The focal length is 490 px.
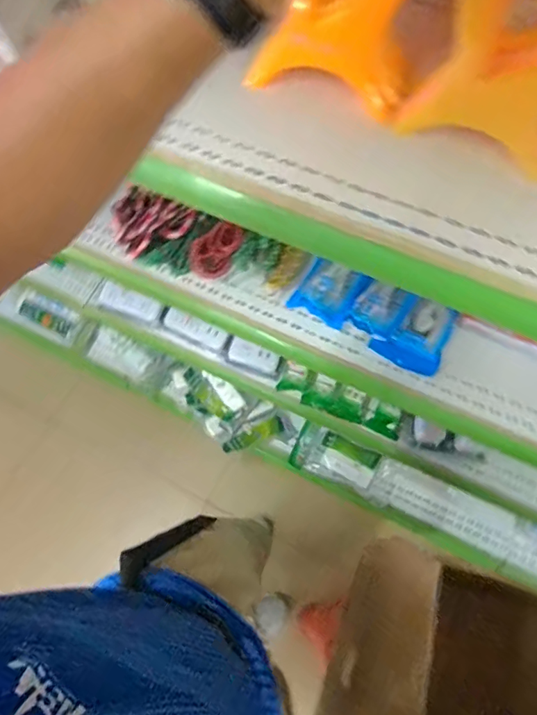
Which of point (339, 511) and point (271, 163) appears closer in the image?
point (271, 163)

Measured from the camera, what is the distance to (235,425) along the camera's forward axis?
4.510ft

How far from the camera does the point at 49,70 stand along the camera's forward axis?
0.232 m

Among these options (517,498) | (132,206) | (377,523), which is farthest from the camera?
(377,523)

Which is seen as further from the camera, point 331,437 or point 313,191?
point 331,437

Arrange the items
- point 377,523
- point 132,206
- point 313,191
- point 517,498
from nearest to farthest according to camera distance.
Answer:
point 313,191, point 132,206, point 517,498, point 377,523

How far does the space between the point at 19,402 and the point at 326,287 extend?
1.510 meters

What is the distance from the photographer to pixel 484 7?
418mm

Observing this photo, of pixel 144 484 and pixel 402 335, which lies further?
pixel 144 484

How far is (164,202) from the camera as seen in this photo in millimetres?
797

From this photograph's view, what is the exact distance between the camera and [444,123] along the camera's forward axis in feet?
1.569

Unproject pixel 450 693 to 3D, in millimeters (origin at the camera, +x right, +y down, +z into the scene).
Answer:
(345, 638, 911)

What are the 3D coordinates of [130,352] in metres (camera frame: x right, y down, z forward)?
(-0.423, -0.016, 1.498)

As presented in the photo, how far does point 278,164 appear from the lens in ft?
1.602

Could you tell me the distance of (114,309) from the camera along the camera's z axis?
112.7cm

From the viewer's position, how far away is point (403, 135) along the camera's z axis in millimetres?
501

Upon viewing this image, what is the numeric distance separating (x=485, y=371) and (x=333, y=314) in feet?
0.823

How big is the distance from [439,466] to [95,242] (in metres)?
0.779

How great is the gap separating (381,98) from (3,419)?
5.882ft

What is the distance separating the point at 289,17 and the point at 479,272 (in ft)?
1.008

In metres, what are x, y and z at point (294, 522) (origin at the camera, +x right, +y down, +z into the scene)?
(0.079, 0.498, 1.458)

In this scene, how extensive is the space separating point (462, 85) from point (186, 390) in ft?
3.615

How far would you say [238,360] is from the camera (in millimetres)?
1058
